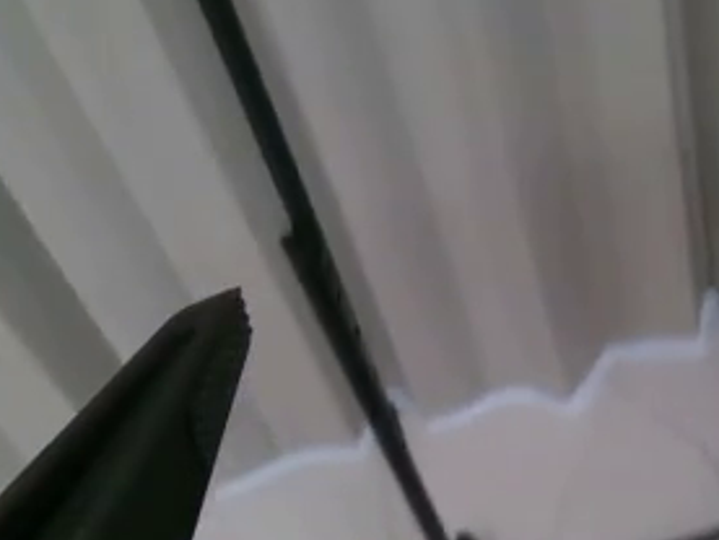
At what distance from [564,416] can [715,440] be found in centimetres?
24.8

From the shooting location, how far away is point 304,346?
133.3 centimetres

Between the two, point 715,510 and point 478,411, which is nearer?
point 715,510

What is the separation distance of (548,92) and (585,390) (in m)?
0.517

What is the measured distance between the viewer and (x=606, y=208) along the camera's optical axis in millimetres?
1282

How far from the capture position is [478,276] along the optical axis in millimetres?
1324

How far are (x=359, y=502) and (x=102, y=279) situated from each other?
514 mm

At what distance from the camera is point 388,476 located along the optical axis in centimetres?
137.6

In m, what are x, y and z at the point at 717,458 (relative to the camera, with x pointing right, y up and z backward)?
(0.549, -0.290, -1.210)

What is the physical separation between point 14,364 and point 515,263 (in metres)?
0.753

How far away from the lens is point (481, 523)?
1.257 metres

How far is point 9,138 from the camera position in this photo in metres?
1.139

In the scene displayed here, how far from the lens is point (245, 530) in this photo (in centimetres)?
137.2

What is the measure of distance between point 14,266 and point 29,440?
1.034 ft

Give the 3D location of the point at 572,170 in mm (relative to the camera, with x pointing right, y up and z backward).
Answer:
(317, 148, -1238)

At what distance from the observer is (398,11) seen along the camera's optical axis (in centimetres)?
109.7

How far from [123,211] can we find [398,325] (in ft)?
1.459

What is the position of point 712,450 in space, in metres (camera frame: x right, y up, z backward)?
(0.545, -0.280, -1.221)

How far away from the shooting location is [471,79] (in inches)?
44.96

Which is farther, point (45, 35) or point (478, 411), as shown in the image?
point (478, 411)
